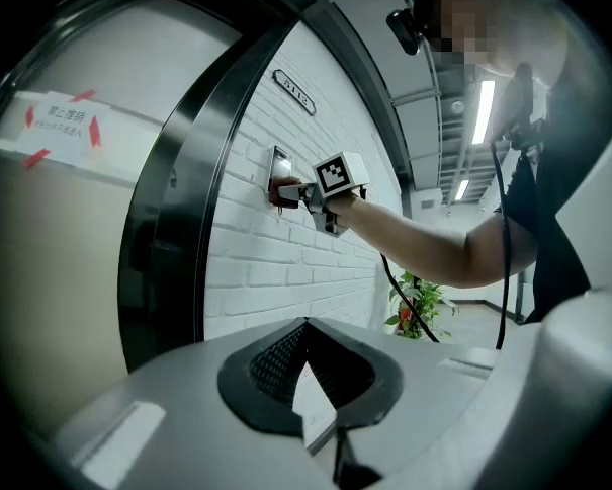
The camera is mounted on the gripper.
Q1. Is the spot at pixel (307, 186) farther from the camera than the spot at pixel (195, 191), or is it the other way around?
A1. The spot at pixel (307, 186)

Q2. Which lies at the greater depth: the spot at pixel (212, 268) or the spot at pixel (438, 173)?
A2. The spot at pixel (438, 173)

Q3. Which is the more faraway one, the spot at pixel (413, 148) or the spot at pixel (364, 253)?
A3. The spot at pixel (413, 148)

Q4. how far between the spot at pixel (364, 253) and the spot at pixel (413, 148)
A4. About 256.2 centimetres

